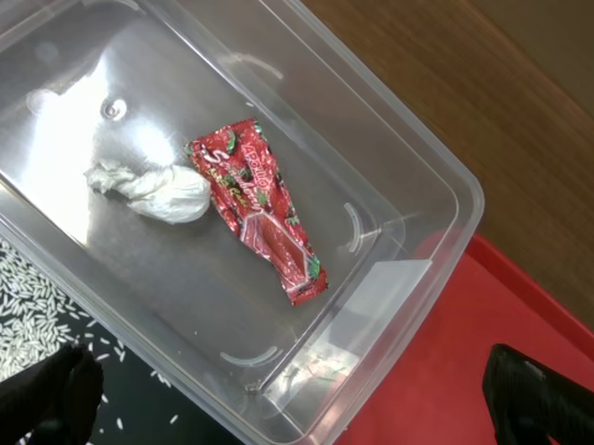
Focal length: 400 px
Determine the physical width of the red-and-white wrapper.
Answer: Something like 4.6 centimeters.
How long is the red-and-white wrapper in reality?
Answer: It measures roughly 13.5 centimeters.
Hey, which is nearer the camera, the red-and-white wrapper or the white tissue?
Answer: It's the white tissue.
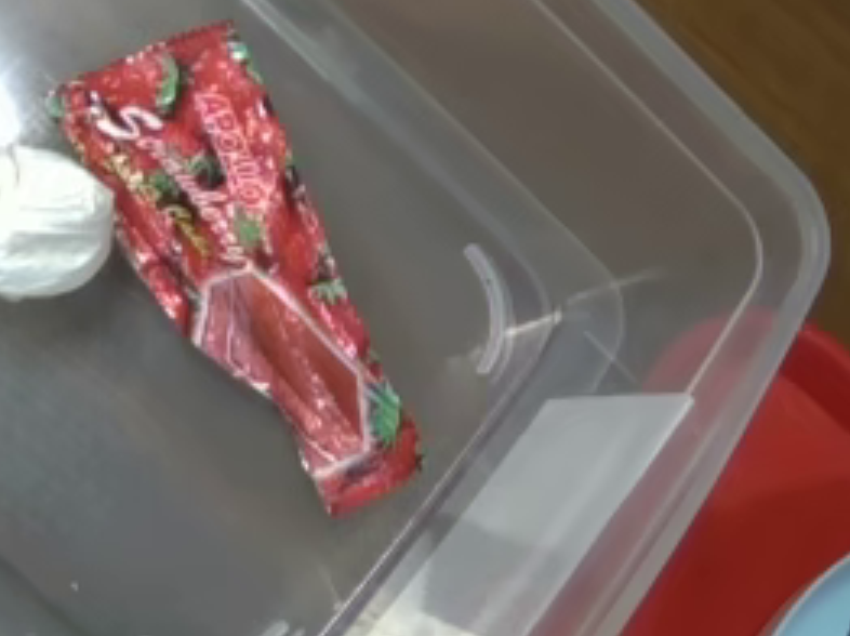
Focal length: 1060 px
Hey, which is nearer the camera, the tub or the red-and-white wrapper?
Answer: It's the tub.
